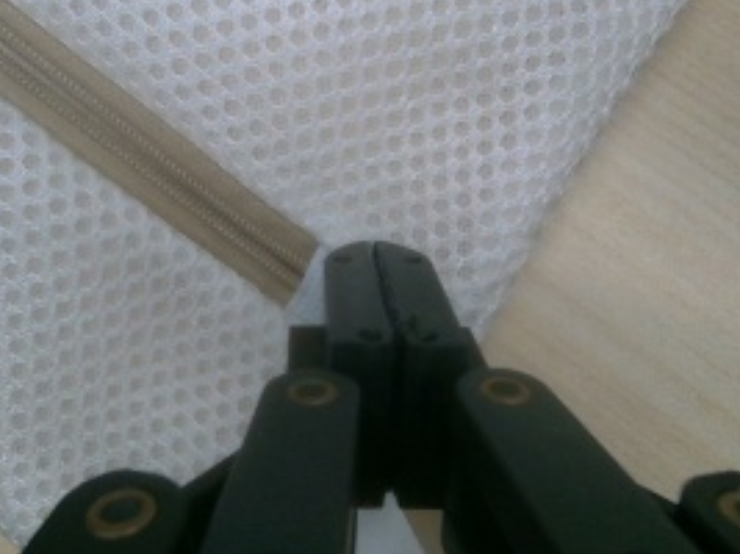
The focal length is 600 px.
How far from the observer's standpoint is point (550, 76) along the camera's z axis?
10.5cm

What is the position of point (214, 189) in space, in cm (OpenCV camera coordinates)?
(-2.8, -1.6, 10.6)

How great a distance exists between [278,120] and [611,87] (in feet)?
0.186

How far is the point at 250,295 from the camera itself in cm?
10.5

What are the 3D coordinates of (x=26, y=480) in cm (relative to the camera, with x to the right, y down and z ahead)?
(-6.0, 3.5, 10.0)

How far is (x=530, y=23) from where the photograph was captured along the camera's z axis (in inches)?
4.15

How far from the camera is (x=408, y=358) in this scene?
0.219 feet

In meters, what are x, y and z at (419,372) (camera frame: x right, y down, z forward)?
(0.005, 0.010, 0.067)

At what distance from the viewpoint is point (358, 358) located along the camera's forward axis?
0.220ft

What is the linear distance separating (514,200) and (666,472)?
53 millimetres

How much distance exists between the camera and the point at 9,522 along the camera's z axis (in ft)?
0.322

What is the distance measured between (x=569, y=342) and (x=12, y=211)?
10.2cm

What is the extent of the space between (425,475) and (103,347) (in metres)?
0.064

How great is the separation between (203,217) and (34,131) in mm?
35

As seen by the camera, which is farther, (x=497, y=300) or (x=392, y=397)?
(x=497, y=300)

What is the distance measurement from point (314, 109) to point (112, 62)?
39 mm

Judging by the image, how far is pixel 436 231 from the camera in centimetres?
10.6

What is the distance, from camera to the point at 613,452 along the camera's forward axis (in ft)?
0.358

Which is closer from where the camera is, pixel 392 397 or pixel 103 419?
pixel 392 397

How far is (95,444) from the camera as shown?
10.1cm
